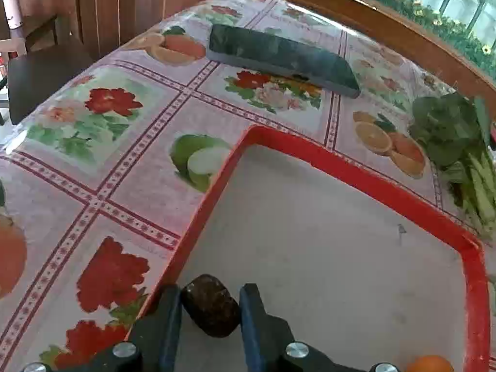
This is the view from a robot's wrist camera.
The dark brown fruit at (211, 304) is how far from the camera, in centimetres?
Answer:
11cm.
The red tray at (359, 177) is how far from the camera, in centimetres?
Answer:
17cm.
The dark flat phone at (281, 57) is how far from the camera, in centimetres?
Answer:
27cm.
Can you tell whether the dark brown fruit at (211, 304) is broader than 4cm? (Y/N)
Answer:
N.
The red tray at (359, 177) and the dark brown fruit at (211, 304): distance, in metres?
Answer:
0.12m.
